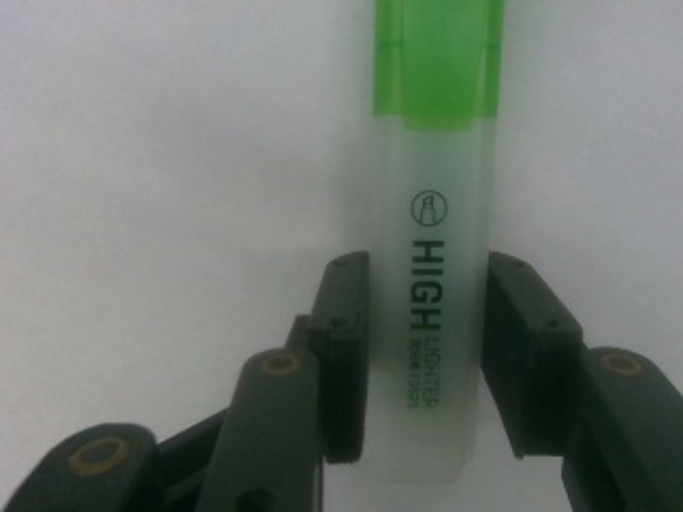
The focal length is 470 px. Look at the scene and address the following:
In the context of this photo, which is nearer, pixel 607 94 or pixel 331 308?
pixel 331 308

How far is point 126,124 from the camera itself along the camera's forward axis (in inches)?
4.78

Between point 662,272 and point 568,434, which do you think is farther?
point 662,272

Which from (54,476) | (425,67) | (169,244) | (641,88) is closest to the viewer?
(54,476)

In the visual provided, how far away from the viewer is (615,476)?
53 millimetres

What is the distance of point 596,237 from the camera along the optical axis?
0.377ft

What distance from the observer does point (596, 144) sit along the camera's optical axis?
0.359 ft

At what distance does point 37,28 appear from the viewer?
0.393 ft

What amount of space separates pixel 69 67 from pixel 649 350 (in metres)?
0.169

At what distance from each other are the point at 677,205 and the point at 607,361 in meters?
0.070

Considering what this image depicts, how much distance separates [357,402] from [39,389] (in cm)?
11.3

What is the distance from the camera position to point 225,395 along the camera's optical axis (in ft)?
0.447

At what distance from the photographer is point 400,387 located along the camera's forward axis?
0.092 meters

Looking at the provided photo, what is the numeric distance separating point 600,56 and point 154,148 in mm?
112

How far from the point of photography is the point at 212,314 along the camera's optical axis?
0.429 feet

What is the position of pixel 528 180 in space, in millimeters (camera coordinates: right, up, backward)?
(47, 19, -113)

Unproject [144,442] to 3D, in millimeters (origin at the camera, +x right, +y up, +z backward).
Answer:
(-25, -24, -60)
